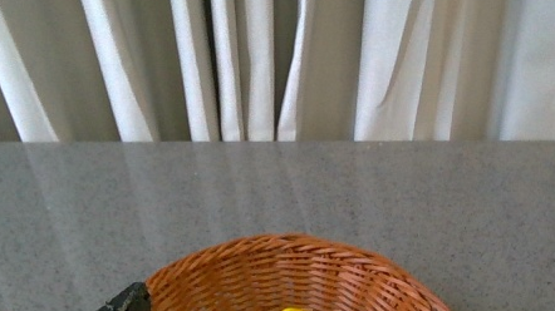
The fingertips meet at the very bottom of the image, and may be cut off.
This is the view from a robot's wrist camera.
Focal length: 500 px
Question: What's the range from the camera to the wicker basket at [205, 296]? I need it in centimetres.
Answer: 36.4 centimeters

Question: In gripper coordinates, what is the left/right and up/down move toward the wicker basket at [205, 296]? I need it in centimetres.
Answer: 9.0 centimeters to the left; 18.1 centimeters down

